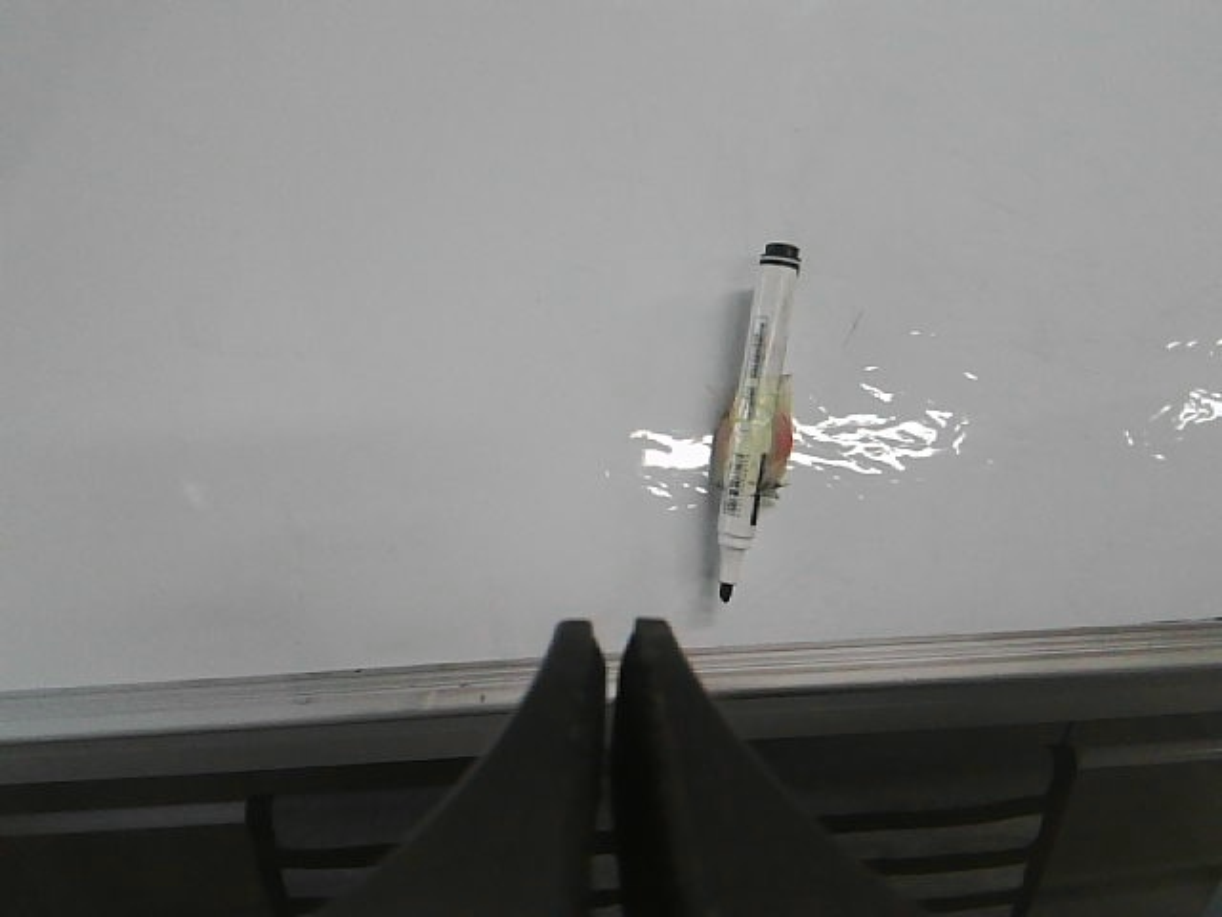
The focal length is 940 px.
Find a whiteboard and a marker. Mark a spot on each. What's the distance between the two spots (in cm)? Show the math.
Whiteboard: at (375, 285), depth ~ 37.2 cm
Marker: at (753, 411), depth ~ 35.1 cm
Difference in the image plane ~ 15.5 cm
Depth difference = 37.2 - 35.1 = 2.1 cm
Straight-line distance = sqrt(difference in the image plane**2 + depth difference**2) = sqrt(15.5**2 + 2.1**2) = 15.6 cm
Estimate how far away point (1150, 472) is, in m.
0.385
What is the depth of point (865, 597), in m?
0.379
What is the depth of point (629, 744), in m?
0.096
